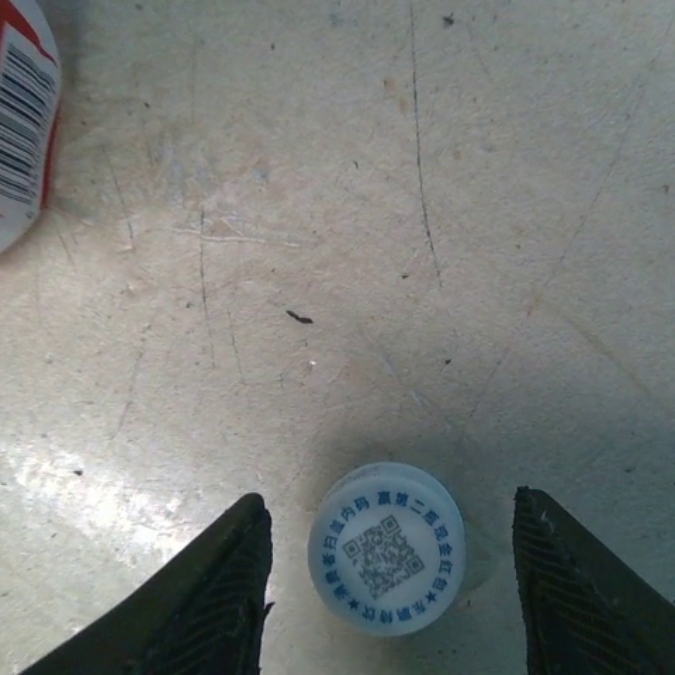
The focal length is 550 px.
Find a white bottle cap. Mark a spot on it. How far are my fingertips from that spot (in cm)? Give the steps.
Where the fingertips would meet: pixel (394, 522), depth: about 9.6 cm
White bottle cap: pixel (387, 547), depth: about 10.0 cm
Ahead = object depth - fingertip depth = 10.0 - 9.6 = 0.4 cm
Right of the fingertips: about -0.1 cm
Down from the fingertips: about 0.6 cm
Total distance = sqrt(ahead^2 + right^2 + down^2) = sqrt(0.4^2 + (-0.1)^2 + 0.6^2) = 0.7 cm
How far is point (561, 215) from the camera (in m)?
0.115
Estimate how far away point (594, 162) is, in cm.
11.5
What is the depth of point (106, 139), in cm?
12.1
